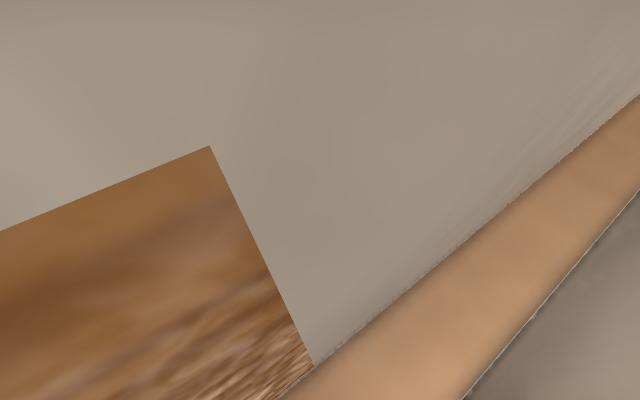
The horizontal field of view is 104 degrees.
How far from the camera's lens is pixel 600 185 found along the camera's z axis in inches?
33.19

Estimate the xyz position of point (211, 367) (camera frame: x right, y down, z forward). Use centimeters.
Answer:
(-7.6, 11.7, 17.5)

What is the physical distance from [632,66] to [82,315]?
786 mm

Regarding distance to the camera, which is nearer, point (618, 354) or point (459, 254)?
point (618, 354)

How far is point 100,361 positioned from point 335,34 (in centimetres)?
14.4

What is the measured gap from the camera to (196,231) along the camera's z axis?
0.275 ft

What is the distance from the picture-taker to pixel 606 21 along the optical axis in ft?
0.646

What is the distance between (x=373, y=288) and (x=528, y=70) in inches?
11.32

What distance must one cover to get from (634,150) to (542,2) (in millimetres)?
1353

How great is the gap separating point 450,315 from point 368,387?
10.08 inches

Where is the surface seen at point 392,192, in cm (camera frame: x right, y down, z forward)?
(4.7, -0.5, 16.4)

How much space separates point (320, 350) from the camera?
1.442 ft

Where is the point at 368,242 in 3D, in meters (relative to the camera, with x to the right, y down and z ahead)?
(0.039, 0.034, 0.203)

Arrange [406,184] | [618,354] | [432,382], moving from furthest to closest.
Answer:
[432,382] > [618,354] > [406,184]

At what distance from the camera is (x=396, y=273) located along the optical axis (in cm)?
38.7

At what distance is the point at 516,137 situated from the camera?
272mm

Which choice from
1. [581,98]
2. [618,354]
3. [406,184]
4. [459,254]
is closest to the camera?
[406,184]

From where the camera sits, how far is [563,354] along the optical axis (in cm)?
37.0

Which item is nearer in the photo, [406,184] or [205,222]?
[205,222]

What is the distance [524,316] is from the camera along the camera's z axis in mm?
602

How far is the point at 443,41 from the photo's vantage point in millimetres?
96

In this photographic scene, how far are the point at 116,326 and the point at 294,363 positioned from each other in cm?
33.9

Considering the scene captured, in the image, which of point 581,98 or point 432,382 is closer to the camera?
point 581,98
